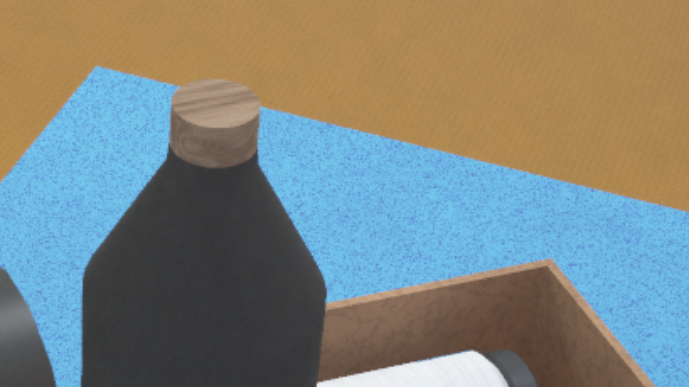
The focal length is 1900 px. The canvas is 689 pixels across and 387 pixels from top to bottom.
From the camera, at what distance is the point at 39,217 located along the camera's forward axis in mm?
1090

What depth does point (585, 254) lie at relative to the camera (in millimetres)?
1109

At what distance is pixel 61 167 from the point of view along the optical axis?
3.716 ft

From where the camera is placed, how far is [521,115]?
9.791 feet

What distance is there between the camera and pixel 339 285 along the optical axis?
41.94 inches

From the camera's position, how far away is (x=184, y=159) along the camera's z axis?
0.635 meters
